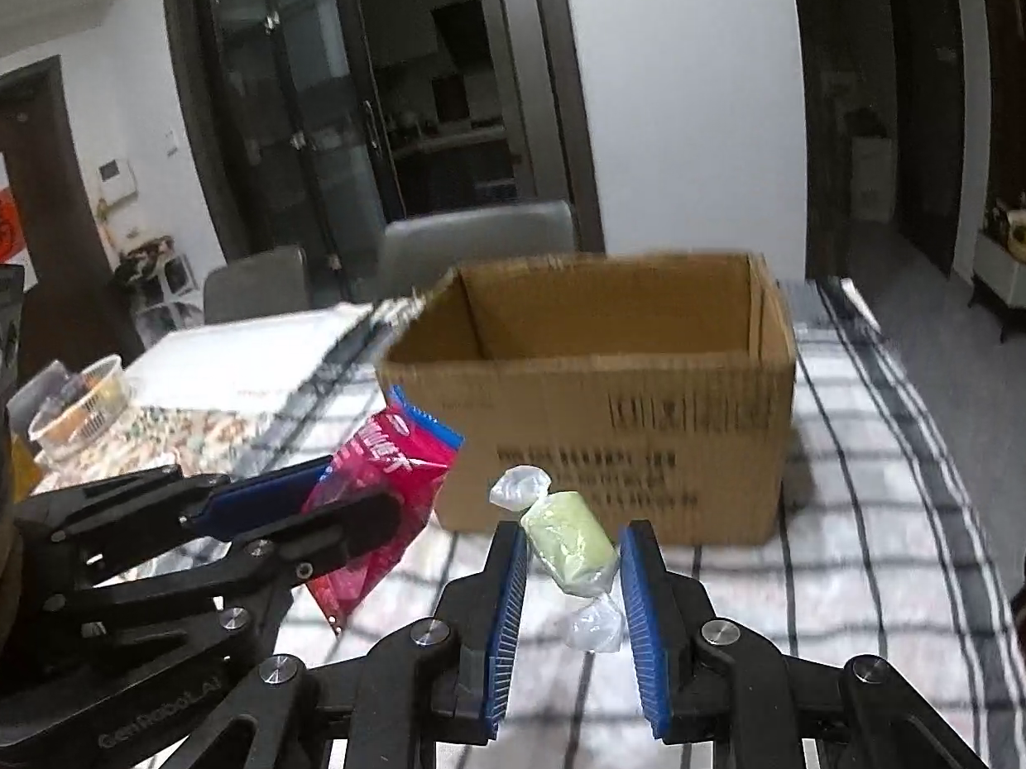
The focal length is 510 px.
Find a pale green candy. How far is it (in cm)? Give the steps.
Position in the image: (563, 528)
Edge pixels: (542, 497), (602, 592)
Size in the image = √((602 - 542)² + (592 - 497)²) = 112 px
Real size ≈ 2.8 cm
Distance from the camera = focal length × real size / size in the image = 510 × 2.8 / 112 = 12.8 cm
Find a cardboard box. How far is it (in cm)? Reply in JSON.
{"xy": [645, 379], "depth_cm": 24.6}
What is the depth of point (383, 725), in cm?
5.7
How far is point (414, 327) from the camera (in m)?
0.33
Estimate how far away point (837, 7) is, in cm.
225.7
